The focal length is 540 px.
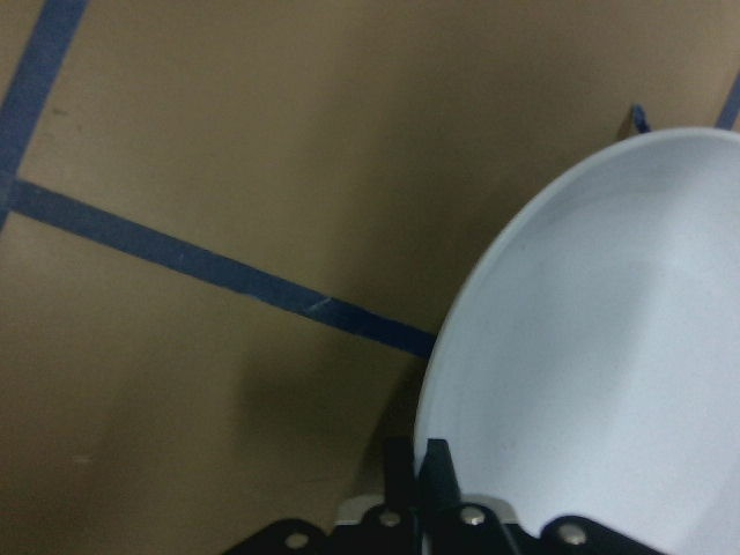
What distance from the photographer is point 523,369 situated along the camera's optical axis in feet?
0.641

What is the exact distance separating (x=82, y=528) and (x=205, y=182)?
4.78 inches

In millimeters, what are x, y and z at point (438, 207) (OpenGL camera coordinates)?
(24, 27, -199)

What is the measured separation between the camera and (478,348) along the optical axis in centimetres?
18.4

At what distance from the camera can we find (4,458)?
0.547ft

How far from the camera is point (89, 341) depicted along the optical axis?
0.170 meters

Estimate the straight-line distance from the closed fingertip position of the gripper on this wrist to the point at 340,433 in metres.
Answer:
0.047

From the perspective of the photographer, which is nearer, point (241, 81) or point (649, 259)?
point (241, 81)

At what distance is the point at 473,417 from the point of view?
0.615 feet

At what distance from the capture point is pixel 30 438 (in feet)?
0.552

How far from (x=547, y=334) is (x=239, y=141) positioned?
0.417ft

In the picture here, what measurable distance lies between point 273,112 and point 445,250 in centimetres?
7.9

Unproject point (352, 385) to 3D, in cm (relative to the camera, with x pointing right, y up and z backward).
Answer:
(-0.8, -3.9, -19.9)

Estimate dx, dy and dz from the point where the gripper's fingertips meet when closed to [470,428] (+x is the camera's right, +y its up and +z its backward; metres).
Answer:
(0.021, 0.006, -0.026)

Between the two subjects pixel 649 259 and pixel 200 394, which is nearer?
pixel 200 394

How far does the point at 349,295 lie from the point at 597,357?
0.097 metres

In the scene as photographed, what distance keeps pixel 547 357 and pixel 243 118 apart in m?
0.136

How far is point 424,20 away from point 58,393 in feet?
0.567

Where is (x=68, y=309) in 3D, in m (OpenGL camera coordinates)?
(-0.095, -0.009, -0.167)

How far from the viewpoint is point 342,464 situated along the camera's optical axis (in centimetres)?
20.3

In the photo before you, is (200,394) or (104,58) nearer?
(104,58)

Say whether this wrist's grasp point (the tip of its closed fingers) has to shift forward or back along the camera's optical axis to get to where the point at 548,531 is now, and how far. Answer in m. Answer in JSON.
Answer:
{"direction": "back", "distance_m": 0.054}

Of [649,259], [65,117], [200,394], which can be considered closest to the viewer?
[65,117]

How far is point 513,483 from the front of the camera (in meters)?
0.195

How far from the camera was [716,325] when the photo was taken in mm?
214

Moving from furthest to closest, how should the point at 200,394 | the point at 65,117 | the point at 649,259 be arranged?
the point at 649,259, the point at 200,394, the point at 65,117

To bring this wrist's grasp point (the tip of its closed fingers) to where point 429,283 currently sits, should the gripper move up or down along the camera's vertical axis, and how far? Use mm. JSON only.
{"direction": "up", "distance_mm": 56}
